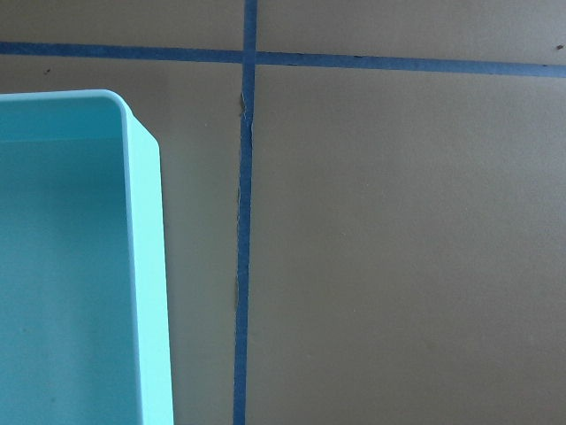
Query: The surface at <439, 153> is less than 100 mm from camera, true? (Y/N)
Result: N
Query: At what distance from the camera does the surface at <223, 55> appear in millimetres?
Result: It's 338 mm away.
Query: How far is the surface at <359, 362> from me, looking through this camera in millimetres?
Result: It's about 355 mm away.
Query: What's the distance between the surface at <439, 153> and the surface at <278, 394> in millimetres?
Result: Roughly 249 mm.
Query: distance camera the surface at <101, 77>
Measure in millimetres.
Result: Around 333 mm.
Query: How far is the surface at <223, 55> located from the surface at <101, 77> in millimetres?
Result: ~101 mm
